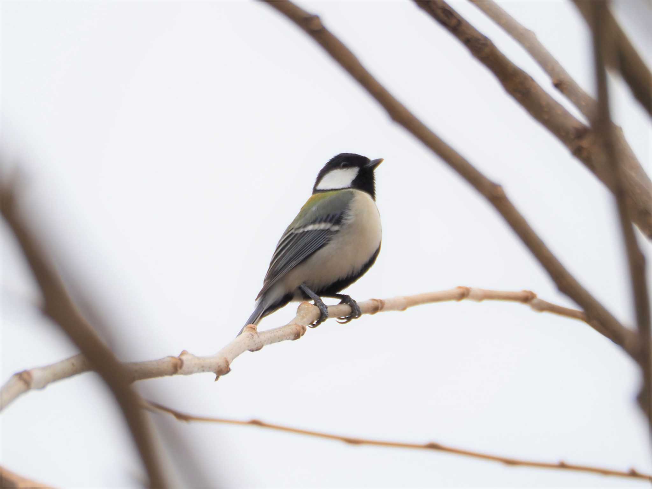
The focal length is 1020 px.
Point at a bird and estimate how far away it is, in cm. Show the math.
Position in the image: (327, 241)
Edges: (239, 334), (379, 158)
Apparent size = sqrt((379 - 239)^2 + (334 - 158)^2) = 225 px
Actual size ≈ 11.4 cm
Depth = focal length * actual size / apparent size = 1020 * 11.4 / 225 = 51.7 cm
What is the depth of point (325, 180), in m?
0.607
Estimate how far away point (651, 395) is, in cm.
25.0
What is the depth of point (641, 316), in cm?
24.8
